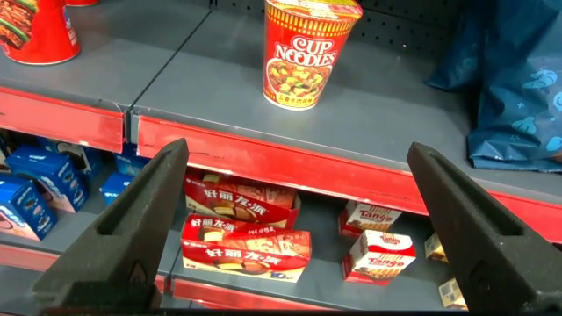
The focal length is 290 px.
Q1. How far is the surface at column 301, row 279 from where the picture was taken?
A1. about 58.1 cm

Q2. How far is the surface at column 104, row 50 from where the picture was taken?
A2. about 33.5 cm

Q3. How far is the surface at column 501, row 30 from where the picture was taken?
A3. about 31.1 cm

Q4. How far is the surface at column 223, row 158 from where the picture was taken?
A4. about 28.2 cm

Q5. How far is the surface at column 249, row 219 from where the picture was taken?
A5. about 61.8 cm

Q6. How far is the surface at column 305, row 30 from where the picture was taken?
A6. about 24.4 cm

